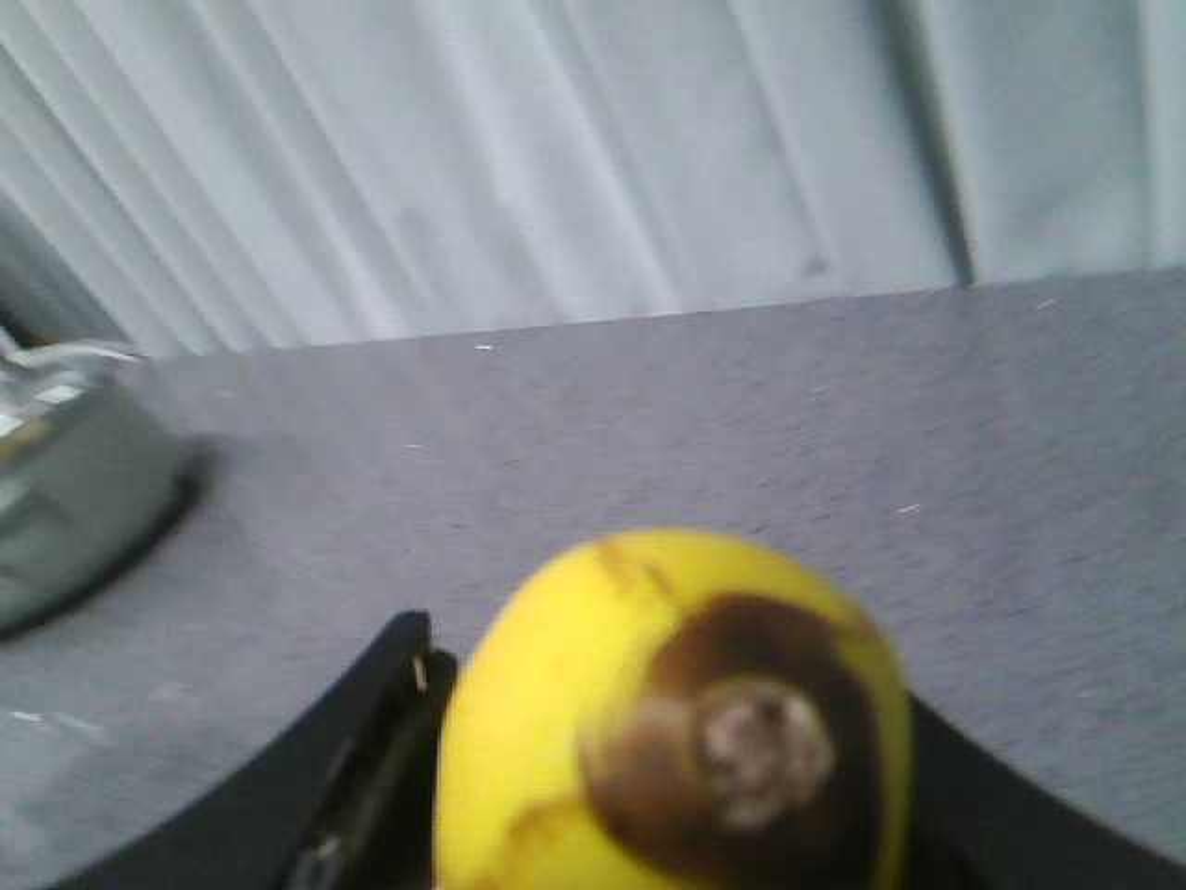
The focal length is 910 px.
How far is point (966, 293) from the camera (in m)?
0.59
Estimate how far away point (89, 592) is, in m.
0.81
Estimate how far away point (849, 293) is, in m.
0.64
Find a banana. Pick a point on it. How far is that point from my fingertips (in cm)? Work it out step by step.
Where the fingertips would meet: at (611, 674), depth ≈ 11.7 cm
Banana: at (677, 714), depth ≈ 6.5 cm
Forward = object depth - fingertip depth = 6.5 - 11.7 = -5.2 cm
Right of the fingertips ≈ 0.3 cm
Down from the fingertips ≈ -1.1 cm
Distance = √(forward² + right² + down²) = √((-5.2)² + 0.3² + (-1.1)²) = 5.3 cm
